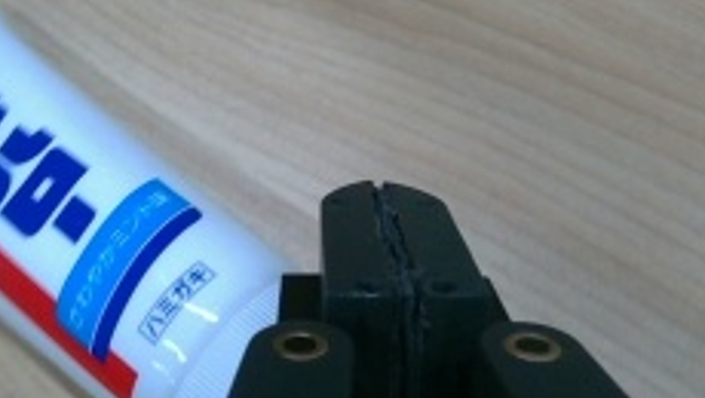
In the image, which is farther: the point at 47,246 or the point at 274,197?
the point at 274,197

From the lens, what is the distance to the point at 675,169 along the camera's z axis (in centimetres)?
15.8

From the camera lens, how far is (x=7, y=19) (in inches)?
7.27

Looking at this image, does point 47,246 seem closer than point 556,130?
Yes

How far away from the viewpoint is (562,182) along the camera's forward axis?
0.157 metres

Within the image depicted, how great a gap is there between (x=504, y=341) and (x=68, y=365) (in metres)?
0.094

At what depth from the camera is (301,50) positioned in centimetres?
17.7

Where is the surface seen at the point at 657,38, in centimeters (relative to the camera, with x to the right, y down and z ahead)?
(7.8, -4.2, 17.5)

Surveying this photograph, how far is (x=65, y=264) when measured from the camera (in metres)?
0.127

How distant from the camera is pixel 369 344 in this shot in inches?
3.07

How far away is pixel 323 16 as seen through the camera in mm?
181

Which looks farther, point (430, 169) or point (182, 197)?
point (430, 169)

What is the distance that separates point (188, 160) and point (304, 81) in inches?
1.43

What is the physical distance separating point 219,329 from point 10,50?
9.6cm

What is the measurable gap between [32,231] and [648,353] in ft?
0.418

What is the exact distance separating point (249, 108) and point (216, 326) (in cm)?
7.6

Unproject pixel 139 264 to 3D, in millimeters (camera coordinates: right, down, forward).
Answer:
(-40, 12, 124)

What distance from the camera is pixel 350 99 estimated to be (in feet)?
0.555

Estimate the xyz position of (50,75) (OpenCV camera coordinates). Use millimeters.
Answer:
(-71, -29, 152)

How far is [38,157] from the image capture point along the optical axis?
0.136 metres

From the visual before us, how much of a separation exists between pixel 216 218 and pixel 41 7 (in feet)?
0.339
